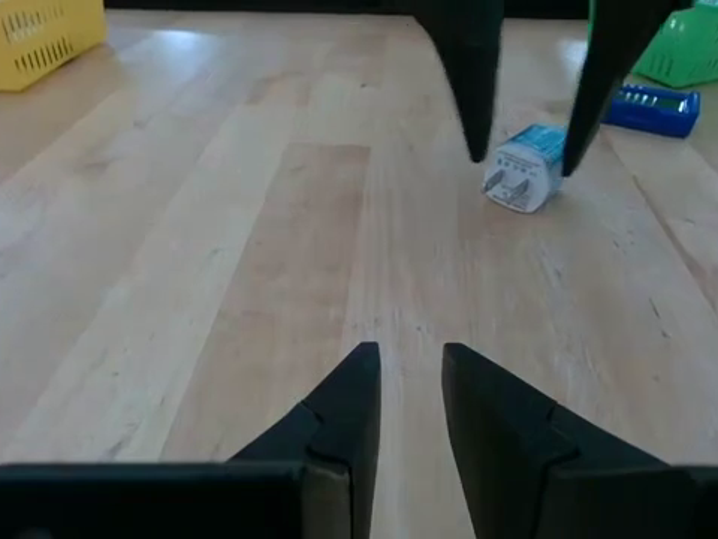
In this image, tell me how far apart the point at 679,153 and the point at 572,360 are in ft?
0.596

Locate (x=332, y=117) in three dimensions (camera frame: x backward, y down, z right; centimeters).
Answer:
(-31.0, -9.7, -1.7)

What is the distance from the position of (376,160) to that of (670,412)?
7.14 inches

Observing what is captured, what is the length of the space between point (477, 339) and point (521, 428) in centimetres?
10.8

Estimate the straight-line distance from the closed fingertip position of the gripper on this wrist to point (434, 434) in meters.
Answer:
0.047

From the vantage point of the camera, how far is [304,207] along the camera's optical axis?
234 millimetres

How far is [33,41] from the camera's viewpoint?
1.123 feet

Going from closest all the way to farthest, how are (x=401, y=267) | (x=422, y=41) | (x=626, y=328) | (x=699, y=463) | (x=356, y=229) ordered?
1. (x=699, y=463)
2. (x=626, y=328)
3. (x=401, y=267)
4. (x=356, y=229)
5. (x=422, y=41)

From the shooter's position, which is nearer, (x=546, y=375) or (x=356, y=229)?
(x=546, y=375)

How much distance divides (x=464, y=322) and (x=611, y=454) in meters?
0.119

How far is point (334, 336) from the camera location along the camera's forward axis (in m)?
0.174

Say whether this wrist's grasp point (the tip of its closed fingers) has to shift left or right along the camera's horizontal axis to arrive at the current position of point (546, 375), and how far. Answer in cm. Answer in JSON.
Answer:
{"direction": "right", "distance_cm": 5.1}

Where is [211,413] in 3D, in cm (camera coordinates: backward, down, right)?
(-15.0, 4.5, -4.6)

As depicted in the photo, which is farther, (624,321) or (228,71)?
(228,71)

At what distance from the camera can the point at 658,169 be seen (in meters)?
0.260

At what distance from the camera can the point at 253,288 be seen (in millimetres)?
193

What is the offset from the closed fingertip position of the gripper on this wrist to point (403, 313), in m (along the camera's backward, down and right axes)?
(-0.073, -0.004, 0.005)

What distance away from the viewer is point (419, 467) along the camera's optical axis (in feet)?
0.449

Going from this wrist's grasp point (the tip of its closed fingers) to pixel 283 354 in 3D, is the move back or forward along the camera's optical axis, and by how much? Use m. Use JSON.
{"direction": "forward", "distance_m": 0.059}

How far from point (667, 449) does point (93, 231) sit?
23.8 cm

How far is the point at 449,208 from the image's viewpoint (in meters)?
0.234

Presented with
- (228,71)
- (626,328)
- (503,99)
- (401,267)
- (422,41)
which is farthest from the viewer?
(422,41)

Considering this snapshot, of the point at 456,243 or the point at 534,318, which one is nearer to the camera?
the point at 534,318

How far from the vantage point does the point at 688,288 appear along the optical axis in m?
0.190

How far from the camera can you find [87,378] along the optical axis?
0.161m

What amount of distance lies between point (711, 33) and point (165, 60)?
39.4cm

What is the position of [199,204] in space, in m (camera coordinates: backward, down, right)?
(-0.237, -0.032, -0.078)
